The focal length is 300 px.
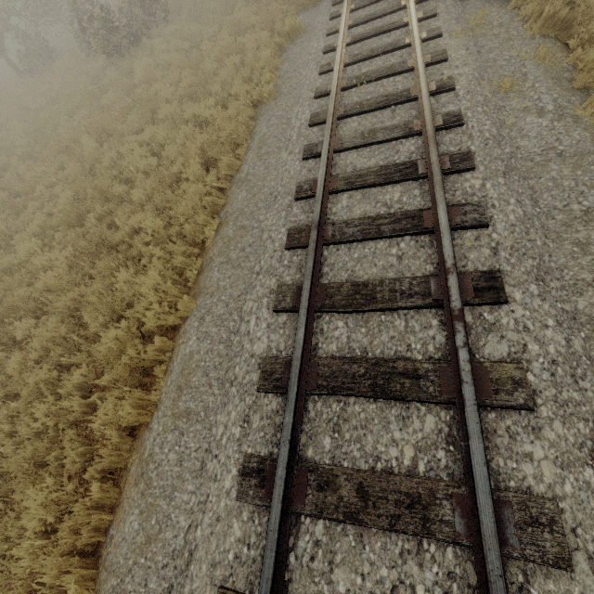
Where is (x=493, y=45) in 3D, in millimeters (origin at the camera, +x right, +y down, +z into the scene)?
(3558, -4567, 5383)

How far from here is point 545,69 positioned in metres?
4.66

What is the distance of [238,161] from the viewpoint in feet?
21.3

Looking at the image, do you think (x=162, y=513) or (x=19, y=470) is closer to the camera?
(x=162, y=513)

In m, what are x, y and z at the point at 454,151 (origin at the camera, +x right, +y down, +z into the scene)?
(2.16, -1.99, 4.07)

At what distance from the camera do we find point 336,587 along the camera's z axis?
7.42 ft

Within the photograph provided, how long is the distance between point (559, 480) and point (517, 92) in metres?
5.21

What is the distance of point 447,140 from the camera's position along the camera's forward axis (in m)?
4.30

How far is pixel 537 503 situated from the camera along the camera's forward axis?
6.89 feet

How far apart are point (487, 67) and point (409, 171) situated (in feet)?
9.60

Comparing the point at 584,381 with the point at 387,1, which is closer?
the point at 584,381

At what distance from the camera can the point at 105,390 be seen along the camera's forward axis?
16.2 feet

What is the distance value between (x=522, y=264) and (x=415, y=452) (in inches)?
86.1

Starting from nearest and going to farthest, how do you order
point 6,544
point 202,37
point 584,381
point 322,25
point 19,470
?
point 584,381, point 6,544, point 19,470, point 322,25, point 202,37

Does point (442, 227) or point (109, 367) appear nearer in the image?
point (442, 227)

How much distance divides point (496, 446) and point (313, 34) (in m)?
10.4

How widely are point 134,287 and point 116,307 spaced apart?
723mm

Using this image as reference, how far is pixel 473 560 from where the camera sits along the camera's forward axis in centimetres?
210

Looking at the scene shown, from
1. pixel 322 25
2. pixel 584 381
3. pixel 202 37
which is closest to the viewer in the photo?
pixel 584 381

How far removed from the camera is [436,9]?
20.7 ft

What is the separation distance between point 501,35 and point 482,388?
666 cm

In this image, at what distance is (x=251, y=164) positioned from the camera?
606 centimetres

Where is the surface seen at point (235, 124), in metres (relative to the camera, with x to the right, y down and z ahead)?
(-1.39, -3.87, 6.67)
